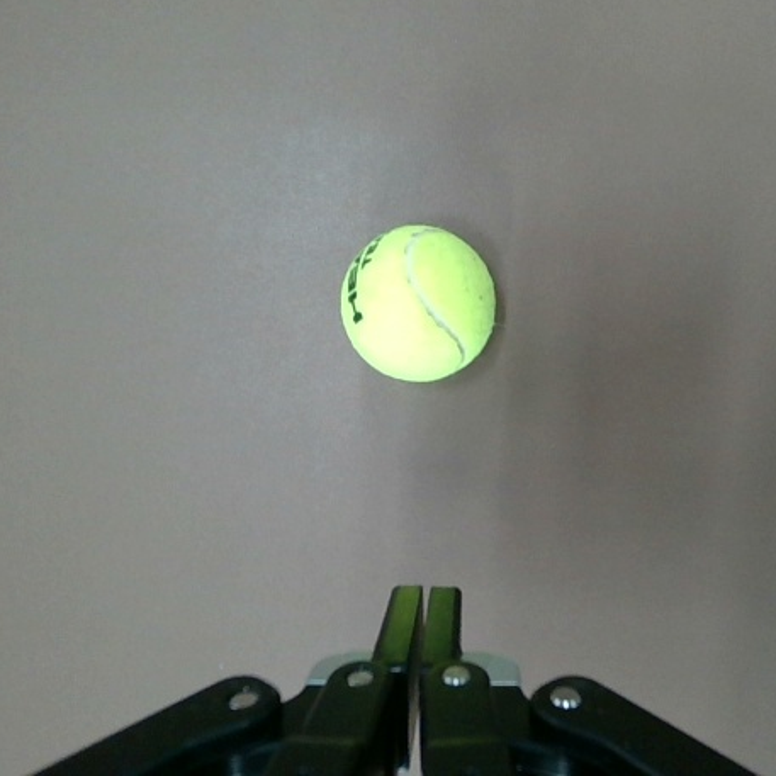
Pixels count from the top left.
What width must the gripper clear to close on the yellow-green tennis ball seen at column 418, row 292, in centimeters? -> approx. 6.4 cm
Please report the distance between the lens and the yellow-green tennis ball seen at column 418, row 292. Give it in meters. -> approx. 0.259 m
